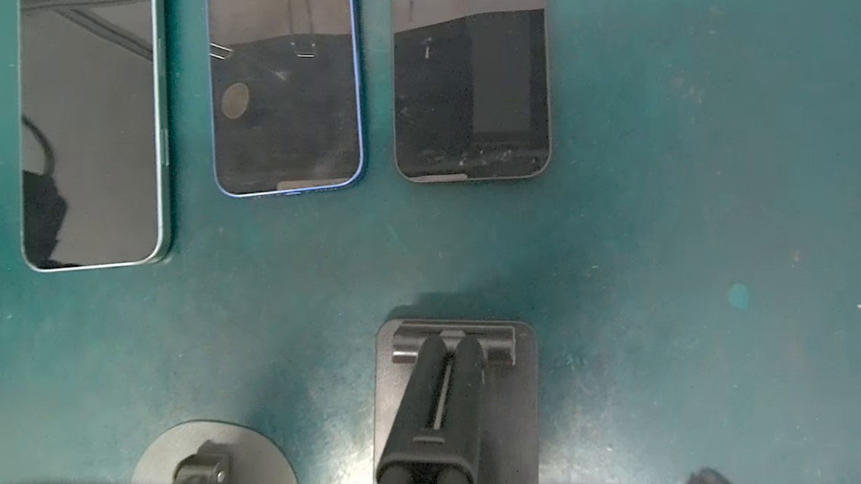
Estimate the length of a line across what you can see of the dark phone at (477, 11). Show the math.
Actual size ≈ 7.1 cm
Edge pixels: (393, 14), (546, 10)
Size in the image = √((546 − 393)² + (14 − 10)²) = 153 px
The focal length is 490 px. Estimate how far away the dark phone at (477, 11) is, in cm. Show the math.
Depth = focal length × actual size ÷ size in the image = 490 × 7.1 ÷ 153 = 22.7 cm
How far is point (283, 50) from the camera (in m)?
0.235
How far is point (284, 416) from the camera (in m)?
0.224
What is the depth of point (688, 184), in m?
0.218
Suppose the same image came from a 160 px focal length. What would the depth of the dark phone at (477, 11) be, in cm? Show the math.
Depth = focal length × actual size ÷ size in the image = 160 × 7.1 ÷ 153 = 7.4 cm
